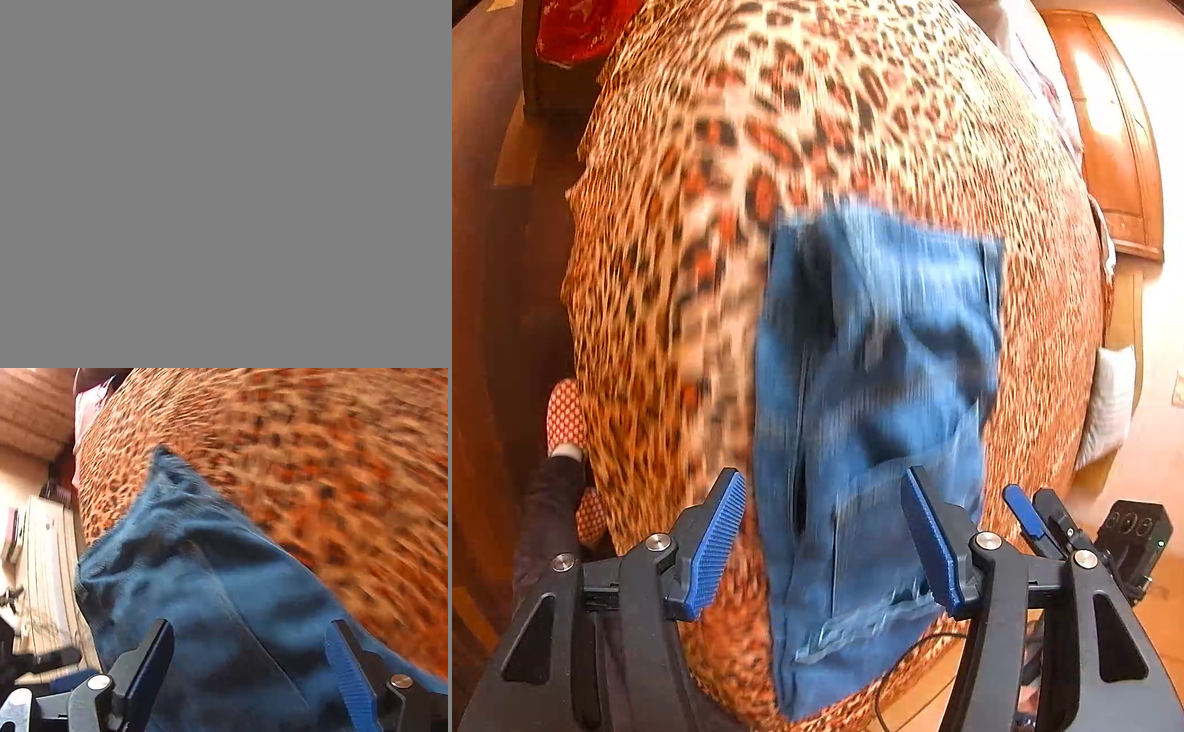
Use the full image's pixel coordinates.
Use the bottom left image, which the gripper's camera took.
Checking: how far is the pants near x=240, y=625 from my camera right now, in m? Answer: ~0.165 meters.
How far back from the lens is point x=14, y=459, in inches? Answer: ~89.7 inches.
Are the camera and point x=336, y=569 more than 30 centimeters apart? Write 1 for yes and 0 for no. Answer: 0
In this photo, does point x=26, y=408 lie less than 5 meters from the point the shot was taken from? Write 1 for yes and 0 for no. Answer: 1
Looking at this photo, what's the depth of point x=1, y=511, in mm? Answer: ~1868 millimeters.
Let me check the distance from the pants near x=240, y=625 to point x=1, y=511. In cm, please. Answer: ~255.0 centimeters.
